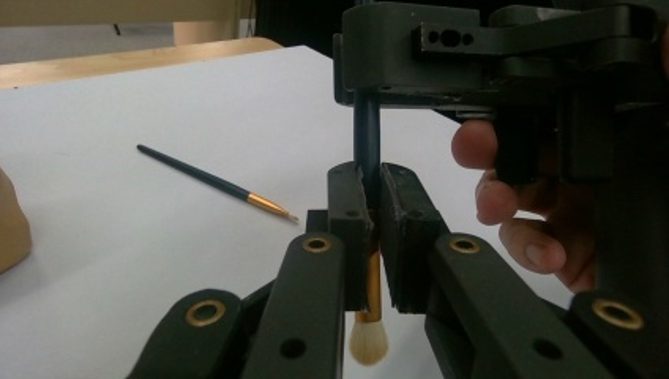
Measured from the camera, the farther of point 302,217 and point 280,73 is point 280,73.
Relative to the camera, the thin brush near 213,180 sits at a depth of 274 mm.
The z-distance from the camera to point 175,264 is 215 mm.
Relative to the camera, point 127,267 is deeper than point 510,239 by 50 mm.
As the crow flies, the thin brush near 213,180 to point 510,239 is 214 mm.
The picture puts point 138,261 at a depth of 211 mm.
